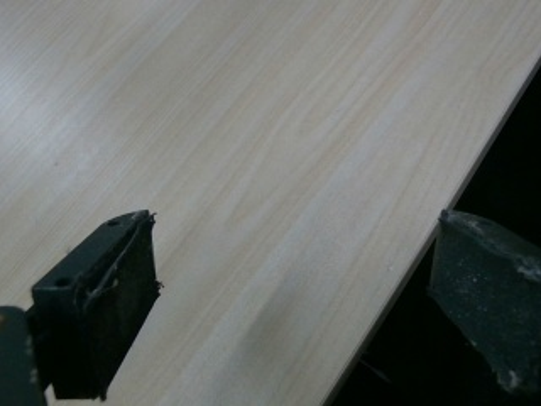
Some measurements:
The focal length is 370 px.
When you look at this photo, can you tell me which of the two, point <394, 192> or point <75, 131>, is positioned farther away from the camera that took it?
a) point <394, 192>
b) point <75, 131>
b)
What's the distance from my viewpoint to point <523, 264>?
a) 12 cm
b) 7 cm
c) 4 cm
d) 2 cm
b)
Guess how far point <65, 149> is from the lens.
a) 11 cm
b) 20 cm
b)
Quick check: how far is point <75, 131> from point <516, 378>?
a) 23 cm
b) 7 cm
c) 4 cm
d) 12 cm
a)
